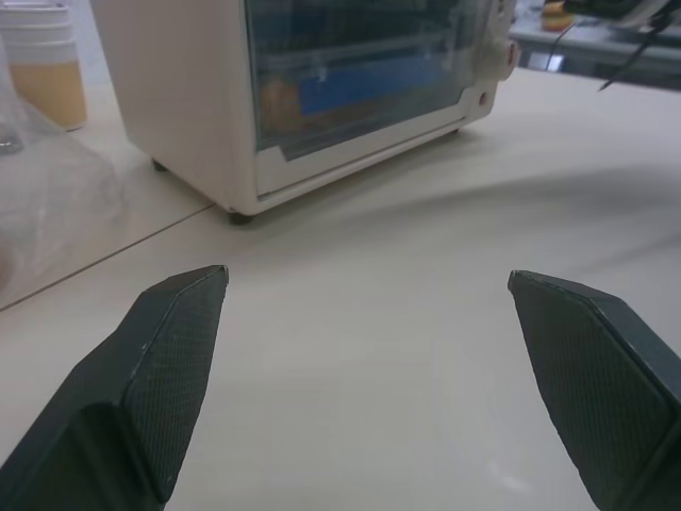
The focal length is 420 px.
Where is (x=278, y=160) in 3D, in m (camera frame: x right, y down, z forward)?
(-0.039, -0.061, 0.263)

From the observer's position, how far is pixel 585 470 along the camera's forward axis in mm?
72

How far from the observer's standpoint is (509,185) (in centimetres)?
33.4

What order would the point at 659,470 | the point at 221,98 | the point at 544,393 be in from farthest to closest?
the point at 221,98
the point at 544,393
the point at 659,470

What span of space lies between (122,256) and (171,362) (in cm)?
21.8

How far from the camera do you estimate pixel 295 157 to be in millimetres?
272

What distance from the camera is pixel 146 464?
6.2 cm

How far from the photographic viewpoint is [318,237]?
0.275 m

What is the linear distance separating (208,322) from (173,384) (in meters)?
0.019

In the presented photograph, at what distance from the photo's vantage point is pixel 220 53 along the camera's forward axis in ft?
0.684

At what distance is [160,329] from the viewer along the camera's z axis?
0.067 meters

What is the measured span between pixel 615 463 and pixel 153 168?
36.7 cm

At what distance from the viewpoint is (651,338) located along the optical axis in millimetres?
67

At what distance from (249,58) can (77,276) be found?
157mm

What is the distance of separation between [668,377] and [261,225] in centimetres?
25.2

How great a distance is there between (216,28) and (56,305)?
165mm

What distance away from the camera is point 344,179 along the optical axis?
0.341 metres

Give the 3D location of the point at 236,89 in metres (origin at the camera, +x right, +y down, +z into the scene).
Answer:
(-0.055, -0.089, 0.221)

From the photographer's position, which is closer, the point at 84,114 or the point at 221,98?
the point at 221,98

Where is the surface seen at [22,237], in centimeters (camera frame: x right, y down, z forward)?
(-16.7, -1.0, 21.8)

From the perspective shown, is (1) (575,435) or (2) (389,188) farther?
(2) (389,188)

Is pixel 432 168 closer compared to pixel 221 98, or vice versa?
pixel 221 98

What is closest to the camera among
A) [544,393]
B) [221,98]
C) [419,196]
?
[544,393]
